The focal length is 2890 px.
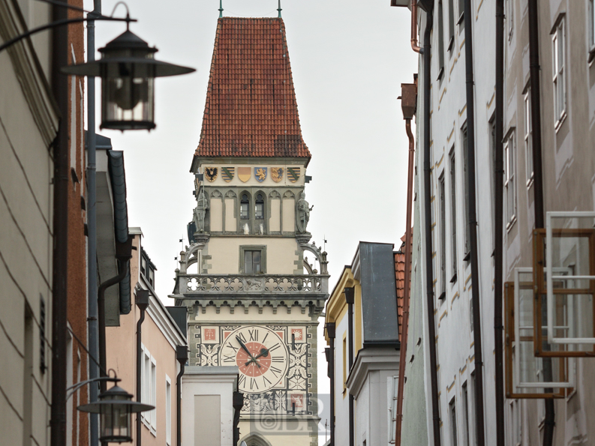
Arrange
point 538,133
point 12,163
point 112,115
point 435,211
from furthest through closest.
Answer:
point 435,211 > point 538,133 > point 12,163 > point 112,115

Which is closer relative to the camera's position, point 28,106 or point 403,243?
point 28,106

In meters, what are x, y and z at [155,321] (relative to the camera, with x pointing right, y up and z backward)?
(-2.94, -2.04, -59.84)

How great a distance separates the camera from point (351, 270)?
67.8 metres

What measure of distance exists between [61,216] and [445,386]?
2068 centimetres

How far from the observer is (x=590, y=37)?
23.9 meters

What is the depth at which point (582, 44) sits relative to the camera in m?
24.6

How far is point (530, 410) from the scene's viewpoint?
29.9 metres

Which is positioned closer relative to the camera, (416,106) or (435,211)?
(435,211)

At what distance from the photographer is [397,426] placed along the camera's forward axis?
54033mm

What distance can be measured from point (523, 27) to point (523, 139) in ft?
3.92

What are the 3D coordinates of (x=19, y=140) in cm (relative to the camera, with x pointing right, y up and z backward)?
(-186, 55, -1932)

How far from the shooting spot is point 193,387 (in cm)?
7599

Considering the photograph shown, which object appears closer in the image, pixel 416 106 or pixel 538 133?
pixel 538 133

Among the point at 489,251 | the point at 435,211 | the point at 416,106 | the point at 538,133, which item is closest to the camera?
the point at 538,133

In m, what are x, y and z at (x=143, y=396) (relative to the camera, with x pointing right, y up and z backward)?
(-2.95, -3.34, -55.43)

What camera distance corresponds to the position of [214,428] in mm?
75492

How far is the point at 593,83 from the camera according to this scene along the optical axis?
23.7 m

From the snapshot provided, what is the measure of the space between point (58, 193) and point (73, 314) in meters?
6.10

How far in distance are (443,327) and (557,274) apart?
1983 centimetres

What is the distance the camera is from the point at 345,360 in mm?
74251

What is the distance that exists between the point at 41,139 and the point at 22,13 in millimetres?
2313

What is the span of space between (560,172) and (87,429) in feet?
28.4
